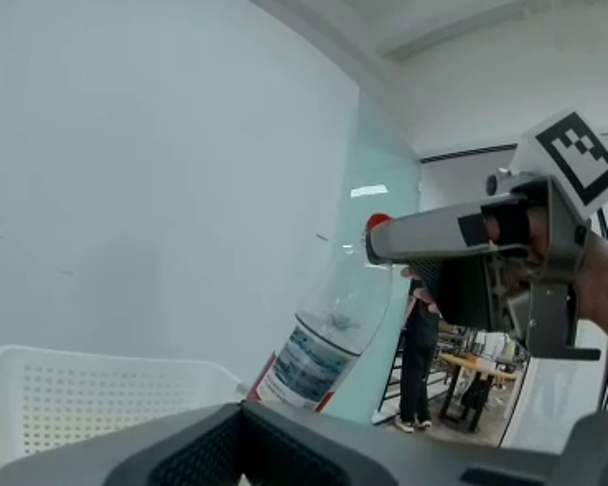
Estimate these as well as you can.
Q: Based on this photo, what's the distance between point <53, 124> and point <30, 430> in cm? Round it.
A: Somewhere around 83 cm.
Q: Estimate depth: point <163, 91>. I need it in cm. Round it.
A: About 75 cm from the camera.
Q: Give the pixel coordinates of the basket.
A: <68, 394>
